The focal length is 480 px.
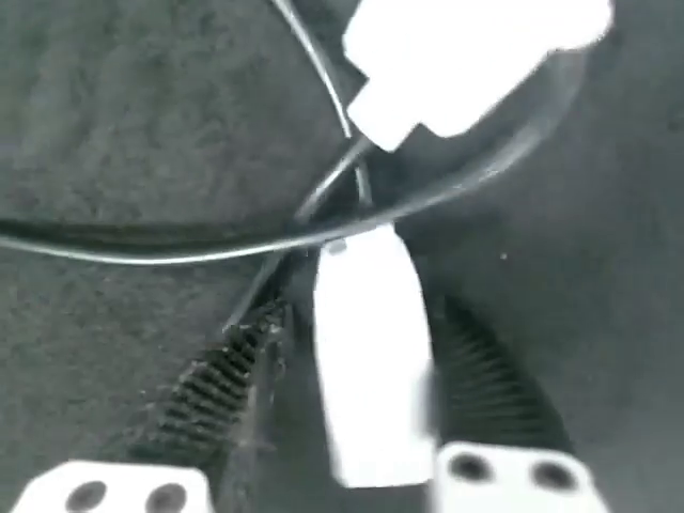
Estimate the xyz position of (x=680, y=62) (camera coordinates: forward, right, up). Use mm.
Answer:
(96, 68, 37)

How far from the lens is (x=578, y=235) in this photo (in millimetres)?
111

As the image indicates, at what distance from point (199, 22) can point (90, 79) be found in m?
0.025

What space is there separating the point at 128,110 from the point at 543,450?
99mm

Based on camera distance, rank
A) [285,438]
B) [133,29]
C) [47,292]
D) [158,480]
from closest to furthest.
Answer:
[158,480] → [133,29] → [47,292] → [285,438]

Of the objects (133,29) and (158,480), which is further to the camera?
(133,29)

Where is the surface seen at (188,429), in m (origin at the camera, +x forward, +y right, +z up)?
(0.086, -0.026, -0.032)

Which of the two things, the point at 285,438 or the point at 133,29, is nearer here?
the point at 133,29

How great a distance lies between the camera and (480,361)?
9.8 cm

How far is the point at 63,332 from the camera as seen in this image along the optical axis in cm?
11.9

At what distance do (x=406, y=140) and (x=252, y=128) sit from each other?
0.108ft

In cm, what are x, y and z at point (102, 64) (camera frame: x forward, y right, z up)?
(9.5, -4.6, 3.6)

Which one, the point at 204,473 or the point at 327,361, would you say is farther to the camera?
the point at 327,361

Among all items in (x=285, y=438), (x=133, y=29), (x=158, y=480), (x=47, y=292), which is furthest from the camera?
(x=285, y=438)

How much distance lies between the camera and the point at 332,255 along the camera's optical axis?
0.340 feet

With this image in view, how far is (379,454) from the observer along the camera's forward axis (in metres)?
0.104

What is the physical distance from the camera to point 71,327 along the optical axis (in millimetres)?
119

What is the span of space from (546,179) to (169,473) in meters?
0.092

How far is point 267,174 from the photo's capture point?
104 mm

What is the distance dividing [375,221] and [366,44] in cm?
3.4

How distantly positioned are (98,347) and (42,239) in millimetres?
30

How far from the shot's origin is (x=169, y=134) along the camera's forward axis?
101 mm

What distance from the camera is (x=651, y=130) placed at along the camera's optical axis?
101 millimetres
